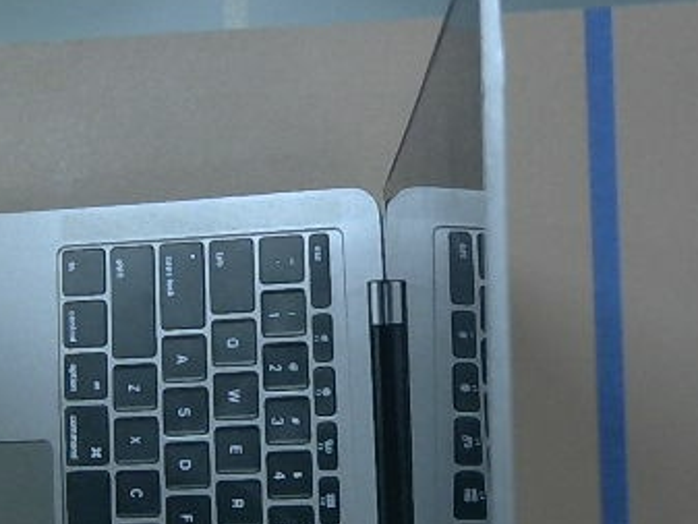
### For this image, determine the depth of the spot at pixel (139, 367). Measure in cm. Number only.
35.7

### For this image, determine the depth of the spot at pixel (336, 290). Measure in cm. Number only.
34.8

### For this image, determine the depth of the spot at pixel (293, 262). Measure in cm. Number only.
35.3

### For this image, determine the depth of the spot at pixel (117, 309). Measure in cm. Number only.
36.1

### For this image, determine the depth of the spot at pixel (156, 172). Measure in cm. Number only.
36.9

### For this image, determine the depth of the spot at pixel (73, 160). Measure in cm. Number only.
37.5

